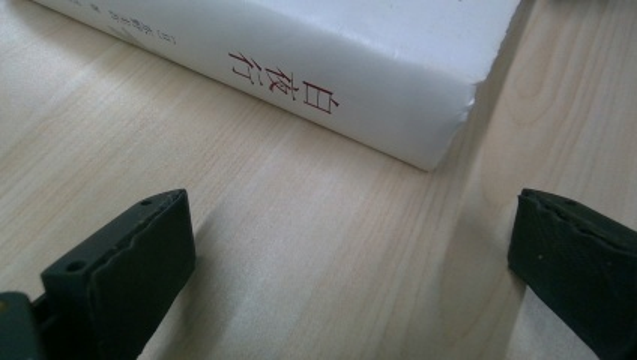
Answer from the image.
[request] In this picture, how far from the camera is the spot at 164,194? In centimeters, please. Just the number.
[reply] 8.0
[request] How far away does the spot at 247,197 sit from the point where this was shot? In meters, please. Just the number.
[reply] 0.105
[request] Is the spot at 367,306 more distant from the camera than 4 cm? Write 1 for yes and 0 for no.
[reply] 1
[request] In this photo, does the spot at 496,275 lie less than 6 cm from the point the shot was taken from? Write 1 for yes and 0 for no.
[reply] 0
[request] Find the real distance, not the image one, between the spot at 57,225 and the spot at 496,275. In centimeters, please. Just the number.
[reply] 13.4
